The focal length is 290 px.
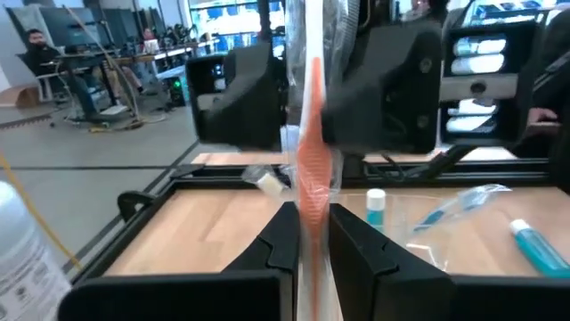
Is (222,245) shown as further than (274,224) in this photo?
Yes

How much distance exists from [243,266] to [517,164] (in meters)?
0.650

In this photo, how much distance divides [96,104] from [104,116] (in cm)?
32.5

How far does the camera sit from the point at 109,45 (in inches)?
155.25

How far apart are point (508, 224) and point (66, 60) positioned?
474.5cm

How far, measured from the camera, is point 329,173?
0.094 meters

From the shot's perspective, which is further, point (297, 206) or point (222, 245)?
point (222, 245)

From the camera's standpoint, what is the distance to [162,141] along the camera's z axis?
3.321 meters

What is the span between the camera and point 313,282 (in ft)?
0.320

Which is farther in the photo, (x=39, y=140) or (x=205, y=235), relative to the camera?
(x=39, y=140)

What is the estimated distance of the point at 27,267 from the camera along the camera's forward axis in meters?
0.192

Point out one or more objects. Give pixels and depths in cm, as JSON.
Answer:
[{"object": "wrapped toothbrush", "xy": [311, 169], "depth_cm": 9.4}]

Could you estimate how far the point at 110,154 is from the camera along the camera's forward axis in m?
3.079

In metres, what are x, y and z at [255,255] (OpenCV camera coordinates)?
(-0.008, 0.021, 0.067)

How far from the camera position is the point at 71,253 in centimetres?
169.4

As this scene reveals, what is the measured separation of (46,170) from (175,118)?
1.669 m

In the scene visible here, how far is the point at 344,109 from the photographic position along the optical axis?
0.293 ft

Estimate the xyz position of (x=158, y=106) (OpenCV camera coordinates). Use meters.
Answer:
(-2.026, -0.891, 4.500)
